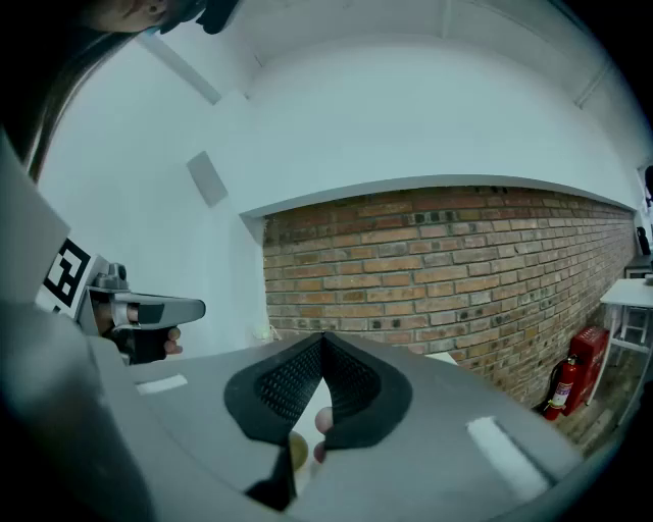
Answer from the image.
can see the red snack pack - False
